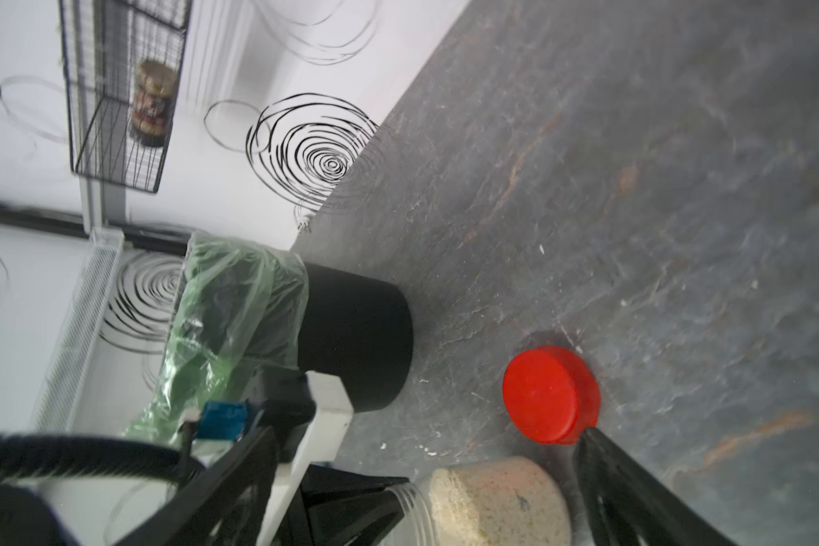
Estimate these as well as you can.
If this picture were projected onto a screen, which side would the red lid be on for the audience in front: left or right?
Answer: right
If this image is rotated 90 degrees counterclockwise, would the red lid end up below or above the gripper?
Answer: above
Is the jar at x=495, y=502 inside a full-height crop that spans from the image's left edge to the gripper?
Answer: no
